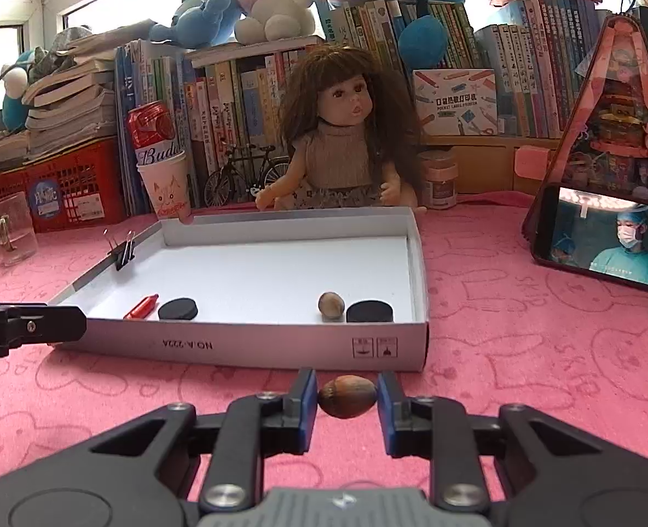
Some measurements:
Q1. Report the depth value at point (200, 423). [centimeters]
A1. Roughly 8.6 centimetres from the viewpoint.

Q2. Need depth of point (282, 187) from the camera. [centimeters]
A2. The camera is 51.0 centimetres from point (282, 187).

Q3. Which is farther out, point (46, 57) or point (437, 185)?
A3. Point (46, 57) is deeper.

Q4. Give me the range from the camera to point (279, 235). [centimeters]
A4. About 45.6 centimetres.

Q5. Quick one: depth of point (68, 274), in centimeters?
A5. The camera is 44.4 centimetres from point (68, 274).

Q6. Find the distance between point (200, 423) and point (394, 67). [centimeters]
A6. roughly 57.2 centimetres

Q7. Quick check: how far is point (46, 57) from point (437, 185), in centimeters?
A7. My estimate is 80.0 centimetres.

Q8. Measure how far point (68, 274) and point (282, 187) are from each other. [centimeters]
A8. approx 29.9 centimetres

